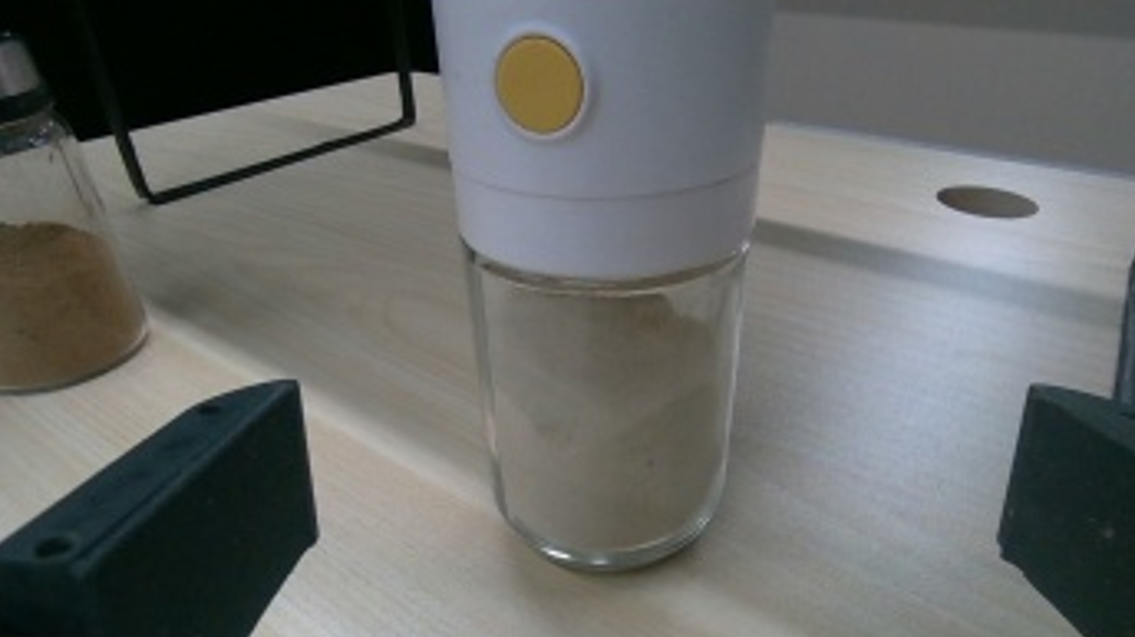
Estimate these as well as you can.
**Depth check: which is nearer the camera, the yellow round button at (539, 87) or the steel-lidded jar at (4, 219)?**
The yellow round button

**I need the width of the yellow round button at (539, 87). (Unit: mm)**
15 millimetres

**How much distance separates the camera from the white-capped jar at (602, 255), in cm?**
14 centimetres

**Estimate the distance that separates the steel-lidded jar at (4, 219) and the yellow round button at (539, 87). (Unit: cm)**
22 centimetres

